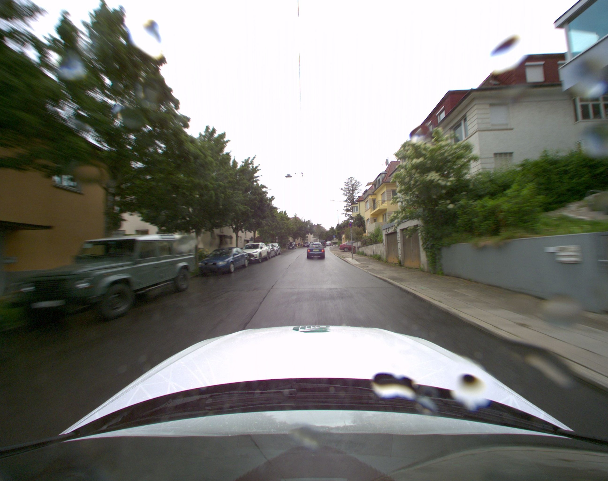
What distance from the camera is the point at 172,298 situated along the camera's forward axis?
22.8 ft

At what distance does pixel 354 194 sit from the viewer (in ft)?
261

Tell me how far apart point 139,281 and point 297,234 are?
2278 inches

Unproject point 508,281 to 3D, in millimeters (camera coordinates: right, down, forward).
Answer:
(5484, 1140, 6219)

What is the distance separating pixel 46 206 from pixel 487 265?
1651 cm

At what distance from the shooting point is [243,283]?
8775mm

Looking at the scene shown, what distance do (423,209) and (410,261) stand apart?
11.4 feet

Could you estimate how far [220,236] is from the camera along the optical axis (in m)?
25.7

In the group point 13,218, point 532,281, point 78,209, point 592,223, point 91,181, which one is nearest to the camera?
point 532,281

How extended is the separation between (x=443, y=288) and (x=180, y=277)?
333 inches

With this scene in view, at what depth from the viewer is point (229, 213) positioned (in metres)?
16.8

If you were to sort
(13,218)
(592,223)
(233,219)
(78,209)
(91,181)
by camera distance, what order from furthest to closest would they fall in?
(233,219) → (91,181) → (78,209) → (13,218) → (592,223)

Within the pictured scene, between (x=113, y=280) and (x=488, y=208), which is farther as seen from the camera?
(x=488, y=208)

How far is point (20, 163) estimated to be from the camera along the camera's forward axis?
18.0 feet

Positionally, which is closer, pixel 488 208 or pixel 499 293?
pixel 499 293

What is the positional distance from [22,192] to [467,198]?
17.2m

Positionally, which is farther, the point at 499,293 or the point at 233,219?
the point at 233,219

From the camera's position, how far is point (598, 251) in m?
4.34

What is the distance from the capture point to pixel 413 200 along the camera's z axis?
9.53 metres

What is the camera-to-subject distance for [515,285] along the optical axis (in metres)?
6.01

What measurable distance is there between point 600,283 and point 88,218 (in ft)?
58.4

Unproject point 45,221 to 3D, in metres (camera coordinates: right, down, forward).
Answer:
(-10.73, -0.72, 9.29)

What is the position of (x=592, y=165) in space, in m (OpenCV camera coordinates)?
(12.86, -3.30, 10.30)
